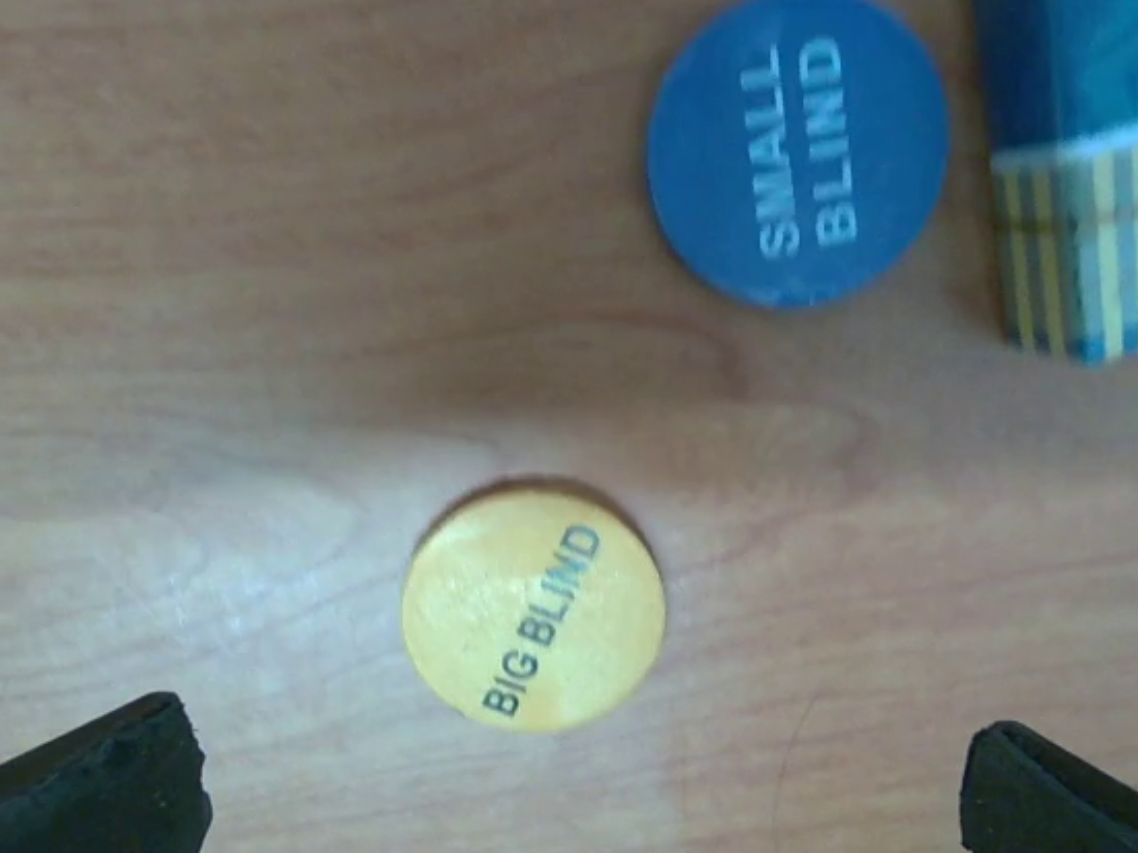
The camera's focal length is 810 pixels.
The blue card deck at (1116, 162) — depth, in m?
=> It's 0.109 metres away.
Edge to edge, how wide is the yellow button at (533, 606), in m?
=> About 0.047 metres.
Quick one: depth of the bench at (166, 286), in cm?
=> It's roughly 13.0 centimetres from the lens.
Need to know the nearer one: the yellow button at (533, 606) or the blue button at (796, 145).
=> The blue button is closer.
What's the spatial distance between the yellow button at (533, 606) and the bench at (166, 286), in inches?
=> Close to 3.2 inches.
